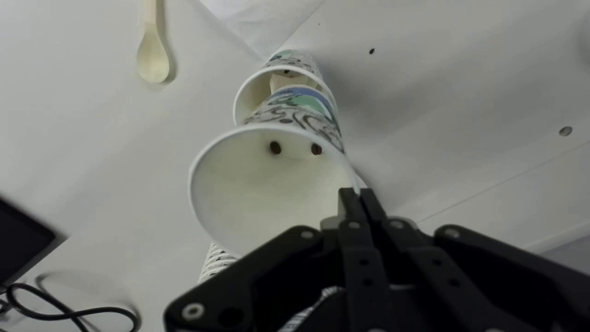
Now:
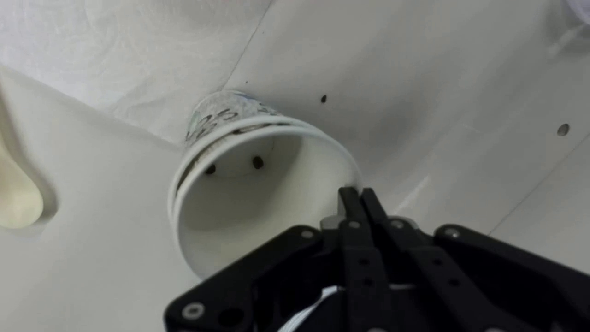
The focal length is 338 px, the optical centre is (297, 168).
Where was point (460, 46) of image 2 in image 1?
[492, 38]
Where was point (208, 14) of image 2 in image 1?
out of view
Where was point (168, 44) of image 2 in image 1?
out of view
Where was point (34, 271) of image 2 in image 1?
[150, 114]
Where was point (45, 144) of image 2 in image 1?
[180, 32]
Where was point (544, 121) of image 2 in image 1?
[548, 119]
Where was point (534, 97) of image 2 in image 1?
[545, 97]
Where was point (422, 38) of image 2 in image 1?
[462, 25]
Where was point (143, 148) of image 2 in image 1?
[237, 53]
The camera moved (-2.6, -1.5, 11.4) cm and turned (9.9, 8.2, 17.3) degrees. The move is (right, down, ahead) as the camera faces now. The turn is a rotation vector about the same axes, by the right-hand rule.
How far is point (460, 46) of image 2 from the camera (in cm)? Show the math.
In image 1: (492, 38)
Lens distortion: small
With the camera's turn undone = (492, 38) rotated by (-9.9, -8.2, -17.3) degrees = (391, 68)
Disparity in x = 391 - 460 = -69 px
Pixels from centre = 391 - 297 = 94 px
Depth = (focal length × move right - pixels from centre × move ahead) / disparity = (338 × (-2.6) - 94 × 11.4) / (-69) = (-878.8 - 1071.6) / (-69) = -1950.4 / (-69) = 28.3 cm
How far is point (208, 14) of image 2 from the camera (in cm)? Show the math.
In image 1: out of view, so can't triangulate
Depth by eye ≈ 23.0 cm
